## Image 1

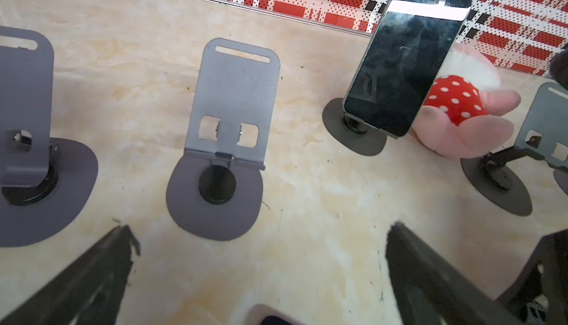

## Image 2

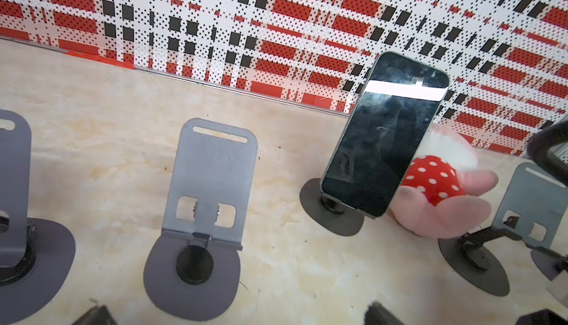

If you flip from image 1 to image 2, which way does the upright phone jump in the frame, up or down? down
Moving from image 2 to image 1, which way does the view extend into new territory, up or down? down
